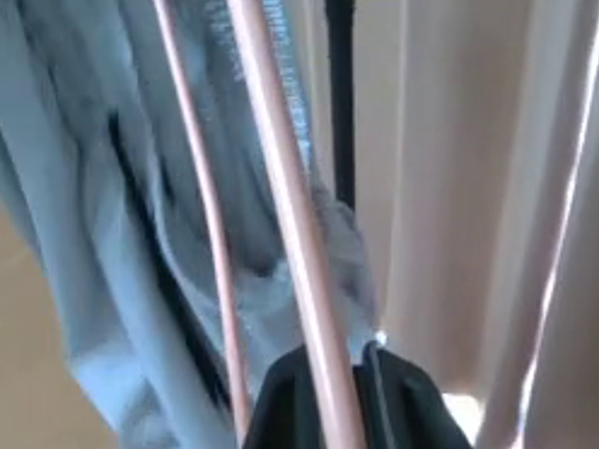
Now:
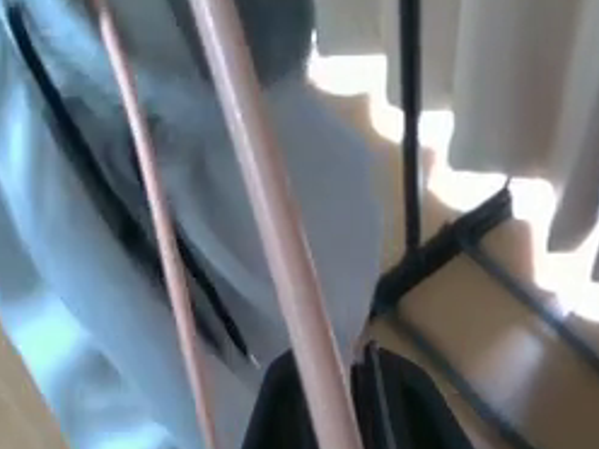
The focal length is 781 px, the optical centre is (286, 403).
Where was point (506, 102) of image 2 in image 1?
[434, 329]
